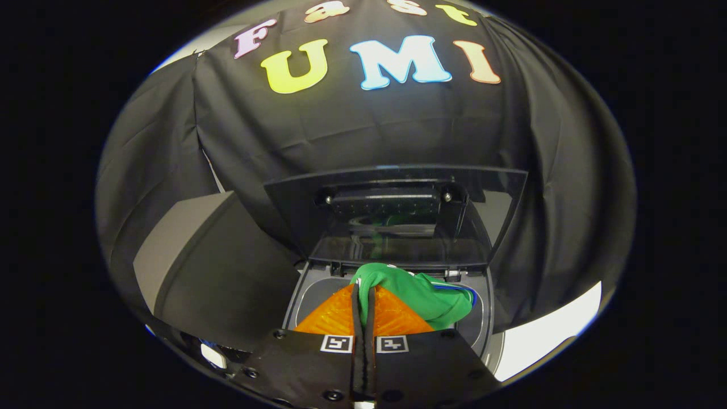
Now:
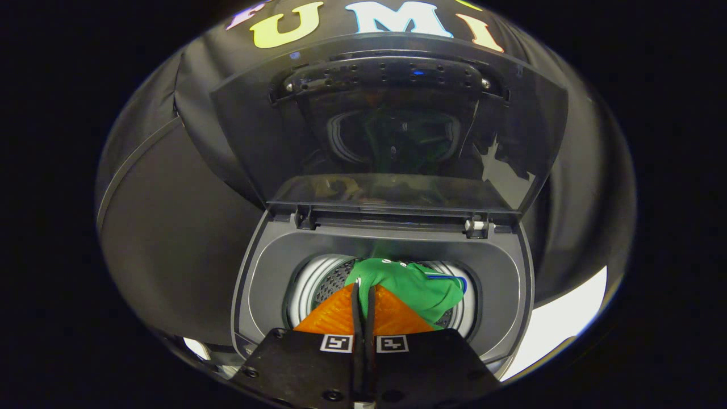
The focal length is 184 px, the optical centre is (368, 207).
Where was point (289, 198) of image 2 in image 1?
[323, 253]
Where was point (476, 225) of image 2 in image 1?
[451, 273]
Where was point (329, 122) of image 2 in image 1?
[352, 219]
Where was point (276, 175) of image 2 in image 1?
[317, 242]
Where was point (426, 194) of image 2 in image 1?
[414, 255]
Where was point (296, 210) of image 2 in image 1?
[330, 264]
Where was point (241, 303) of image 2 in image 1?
[287, 322]
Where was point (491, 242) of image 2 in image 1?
[462, 283]
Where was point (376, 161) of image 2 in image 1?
[381, 239]
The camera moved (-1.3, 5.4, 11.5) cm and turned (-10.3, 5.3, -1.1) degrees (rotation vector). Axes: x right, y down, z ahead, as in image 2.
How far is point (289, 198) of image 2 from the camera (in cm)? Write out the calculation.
Match in image 1: (323, 253)
Lens distortion: too large to triangulate
Depth by eye ~ 21.5 cm
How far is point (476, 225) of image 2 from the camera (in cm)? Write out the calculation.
Match in image 1: (451, 273)
Lens distortion: too large to triangulate
Depth by eye ~ 18.8 cm
